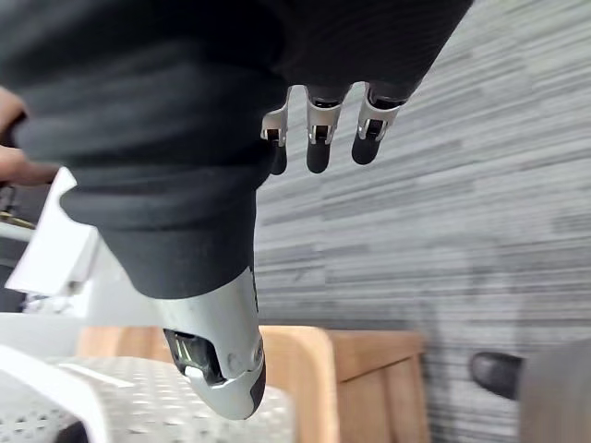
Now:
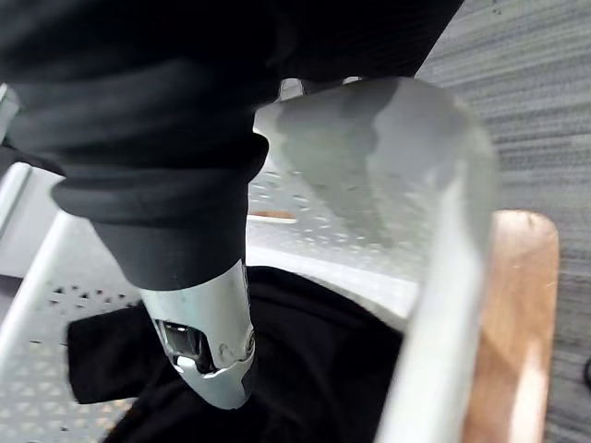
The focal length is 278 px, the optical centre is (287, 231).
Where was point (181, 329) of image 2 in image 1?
on the gripper
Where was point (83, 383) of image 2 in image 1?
out of view
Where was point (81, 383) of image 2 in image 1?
out of view
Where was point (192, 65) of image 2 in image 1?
on the gripper
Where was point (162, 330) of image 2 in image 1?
on the gripper
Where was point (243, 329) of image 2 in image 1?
on the gripper
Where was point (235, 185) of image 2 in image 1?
on the gripper
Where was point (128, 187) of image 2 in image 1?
on the gripper
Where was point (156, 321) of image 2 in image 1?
on the gripper
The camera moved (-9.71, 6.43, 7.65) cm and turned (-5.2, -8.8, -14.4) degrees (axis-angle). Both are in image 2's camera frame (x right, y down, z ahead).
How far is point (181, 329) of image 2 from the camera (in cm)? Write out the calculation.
Same point in image 1: it moves with the camera, so can't triangulate
Estimated depth ≈ 6.3 cm
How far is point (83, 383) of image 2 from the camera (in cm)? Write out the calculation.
Same point in image 1: out of view, so can't triangulate
Estimated depth ≈ 18.8 cm
